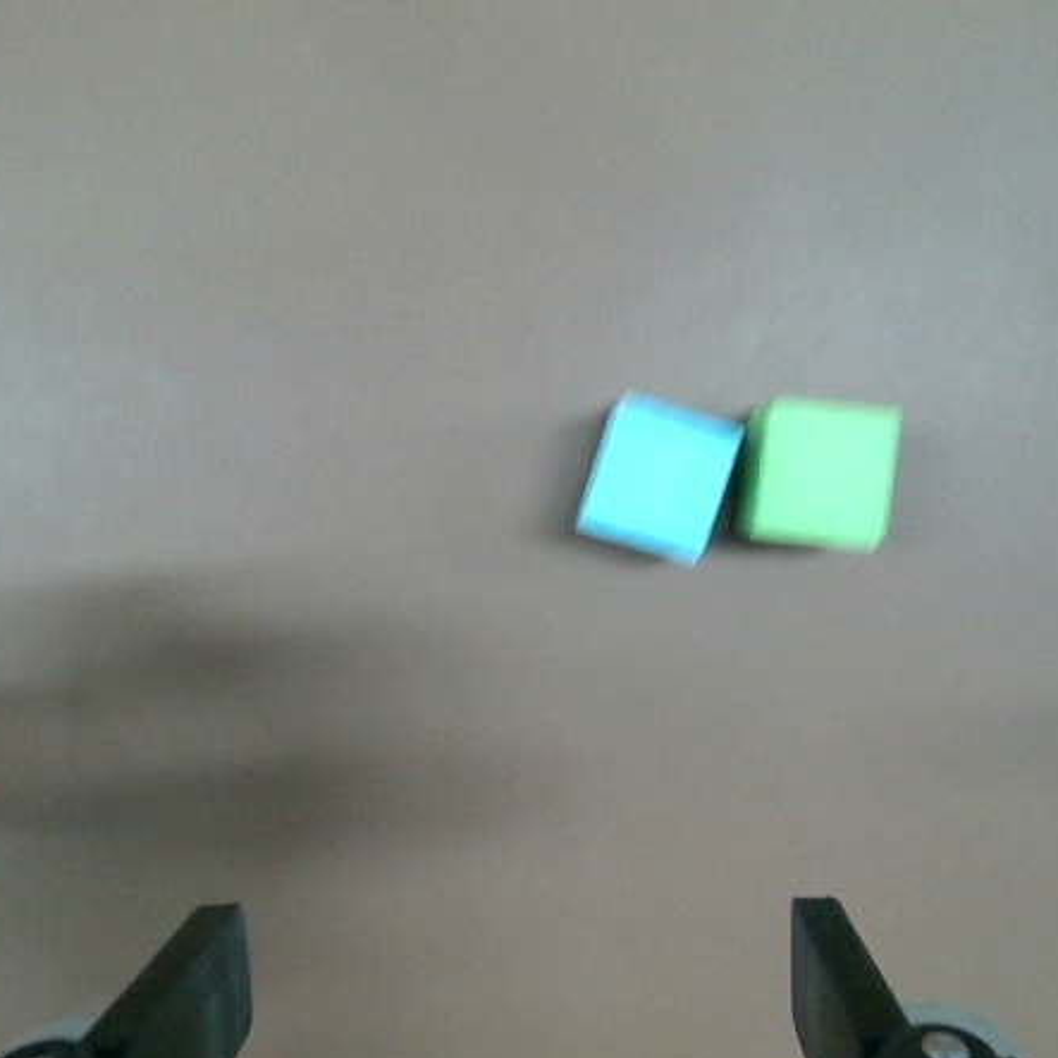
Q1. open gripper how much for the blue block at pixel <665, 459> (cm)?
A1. About 6.1 cm.

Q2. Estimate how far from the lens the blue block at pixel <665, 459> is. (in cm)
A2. About 42.2 cm.

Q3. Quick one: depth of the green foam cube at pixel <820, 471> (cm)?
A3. About 42.2 cm.

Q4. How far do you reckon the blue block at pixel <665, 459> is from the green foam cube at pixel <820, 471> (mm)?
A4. About 71 mm.

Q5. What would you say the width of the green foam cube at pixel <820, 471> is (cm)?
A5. About 6.6 cm.

